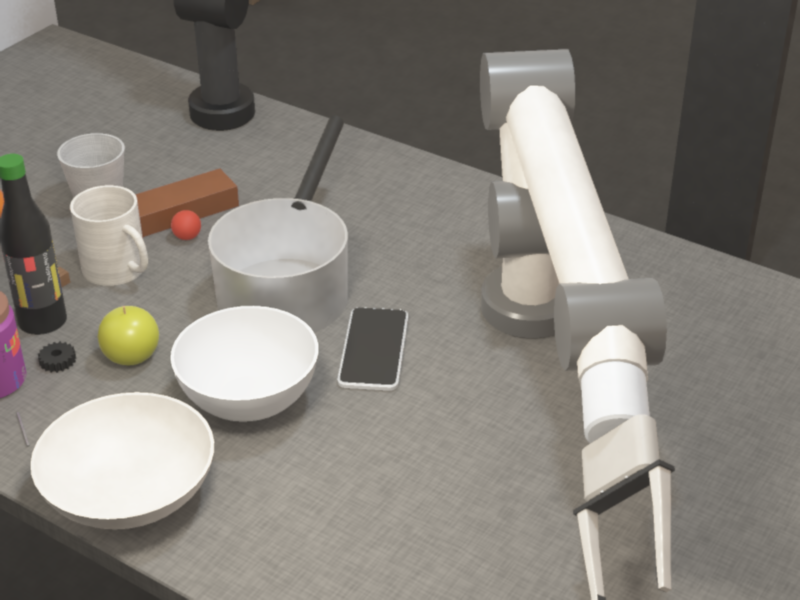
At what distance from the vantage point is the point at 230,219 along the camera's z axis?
5.707 ft

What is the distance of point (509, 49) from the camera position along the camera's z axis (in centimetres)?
376.4

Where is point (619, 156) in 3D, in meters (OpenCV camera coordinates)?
(0.526, -0.344, 3.324)

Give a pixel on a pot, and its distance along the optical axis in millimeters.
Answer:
(285, 250), 1804 millimeters

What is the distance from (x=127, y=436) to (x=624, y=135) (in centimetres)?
213.1

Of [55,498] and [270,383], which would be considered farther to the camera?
[270,383]

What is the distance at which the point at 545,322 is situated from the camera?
1667 millimetres

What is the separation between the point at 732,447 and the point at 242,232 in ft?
2.174

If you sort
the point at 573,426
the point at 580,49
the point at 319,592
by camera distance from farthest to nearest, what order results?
1. the point at 580,49
2. the point at 573,426
3. the point at 319,592

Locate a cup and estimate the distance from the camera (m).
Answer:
(92, 161), 1.927 m

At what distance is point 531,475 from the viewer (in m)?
1.499

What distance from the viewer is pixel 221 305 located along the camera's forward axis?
1705mm

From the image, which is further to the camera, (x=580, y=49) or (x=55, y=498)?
(x=580, y=49)

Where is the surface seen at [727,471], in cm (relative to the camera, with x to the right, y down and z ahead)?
(35.5, 18.6, 150.3)

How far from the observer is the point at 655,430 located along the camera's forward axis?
1.328 meters

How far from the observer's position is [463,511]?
145.7cm

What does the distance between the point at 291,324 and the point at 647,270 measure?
0.486m

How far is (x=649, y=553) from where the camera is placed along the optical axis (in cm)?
141.0

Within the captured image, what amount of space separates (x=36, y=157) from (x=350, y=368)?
67.9 centimetres
